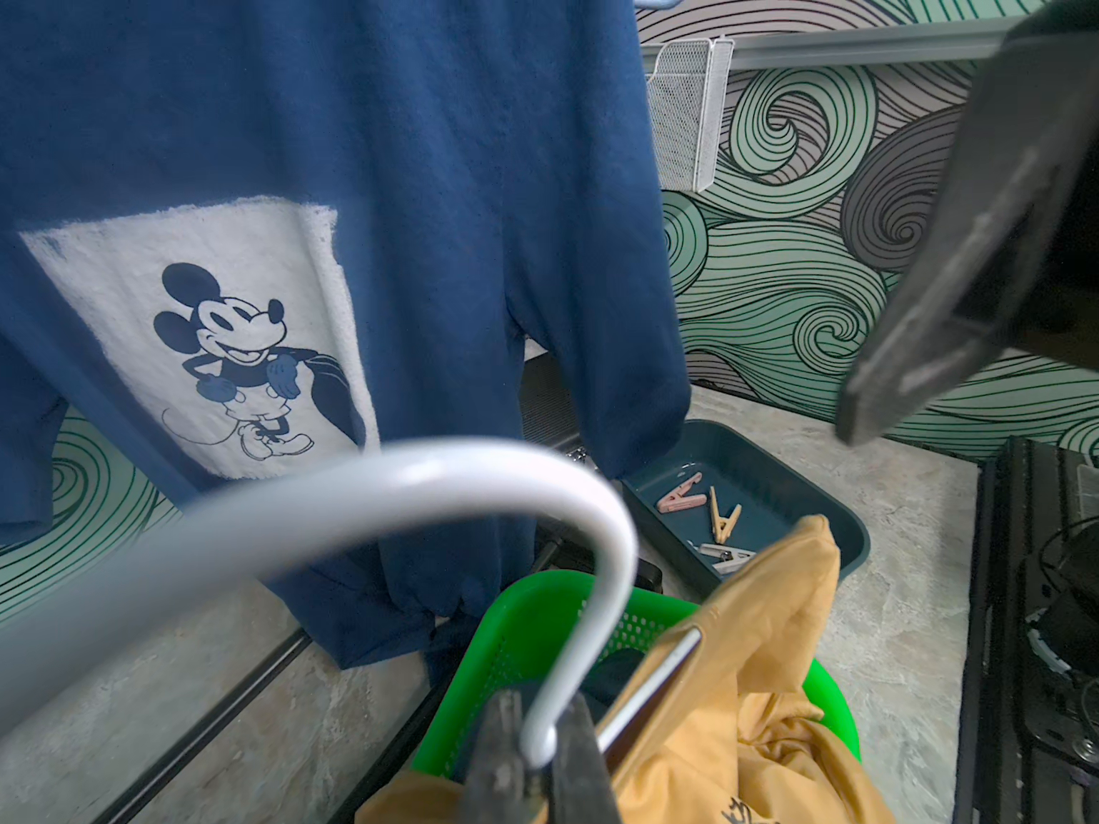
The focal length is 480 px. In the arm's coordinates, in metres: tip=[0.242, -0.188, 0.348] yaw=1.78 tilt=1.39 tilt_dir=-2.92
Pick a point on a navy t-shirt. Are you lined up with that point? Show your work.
Navy t-shirt: pixel (445, 185)
Going straight down, the gripper lands: below the image
Gap right in the image ≈ -0.034 m
Gap up in the image ≈ 0.210 m
Image right, in the arm's axes = (cos(yaw), sin(yaw)) = (cos(1.78), sin(1.78)) = (-0.208, 0.978)
Image up, in the arm's axes = (-sin(yaw), cos(yaw)) = (-0.978, -0.208)
Move = gap right × image right + gap up × image up = -0.034 × (-0.208, 0.978) + 0.210 × (-0.978, -0.208) = (-0.198, -0.077) m
Goal = tip + move = (0.242, -0.188) + (-0.198, -0.077) = (0.044, -0.265) m
Distance to move = √((-0.198)² + (-0.077)²) = 0.212 m
Lined up (within 0.02 m)? 0.212 ≥ 0.02, so no
